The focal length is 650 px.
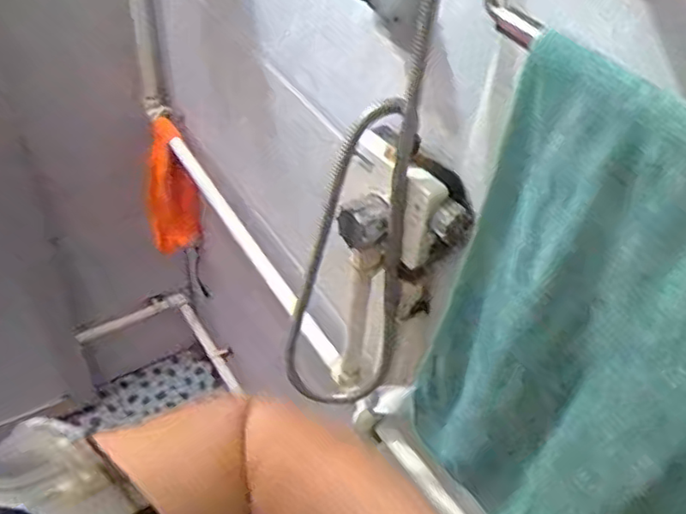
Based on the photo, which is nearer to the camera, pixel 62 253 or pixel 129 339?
pixel 62 253

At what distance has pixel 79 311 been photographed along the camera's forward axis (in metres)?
1.744

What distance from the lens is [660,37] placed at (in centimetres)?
41.8

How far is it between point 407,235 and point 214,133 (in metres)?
0.765

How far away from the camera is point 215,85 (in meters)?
1.239

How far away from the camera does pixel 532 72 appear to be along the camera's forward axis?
0.350 meters

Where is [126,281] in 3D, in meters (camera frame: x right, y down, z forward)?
(-0.569, 0.064, 1.716)

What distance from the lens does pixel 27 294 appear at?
1680mm

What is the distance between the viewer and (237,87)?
119.9 cm

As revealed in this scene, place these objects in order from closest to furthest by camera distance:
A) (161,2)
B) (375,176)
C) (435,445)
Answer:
(435,445) → (375,176) → (161,2)

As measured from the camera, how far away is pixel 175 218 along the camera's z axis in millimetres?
1559

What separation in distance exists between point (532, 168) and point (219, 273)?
1.411 m

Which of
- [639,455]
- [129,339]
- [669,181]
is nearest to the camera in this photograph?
[669,181]

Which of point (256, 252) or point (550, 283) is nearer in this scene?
point (550, 283)

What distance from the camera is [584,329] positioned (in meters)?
0.388

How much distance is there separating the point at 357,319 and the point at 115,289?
1.063 meters

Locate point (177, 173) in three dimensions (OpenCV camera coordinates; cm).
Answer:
(-35.7, -18.0, 140.7)

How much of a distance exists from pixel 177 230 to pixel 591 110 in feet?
4.488

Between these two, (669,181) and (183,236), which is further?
(183,236)

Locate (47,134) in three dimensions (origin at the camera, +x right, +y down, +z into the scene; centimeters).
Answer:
(-61.4, -25.6, 135.8)

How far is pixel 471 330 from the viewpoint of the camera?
1.579 feet

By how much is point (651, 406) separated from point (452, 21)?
34.7 cm

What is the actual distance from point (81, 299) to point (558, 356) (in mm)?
1544
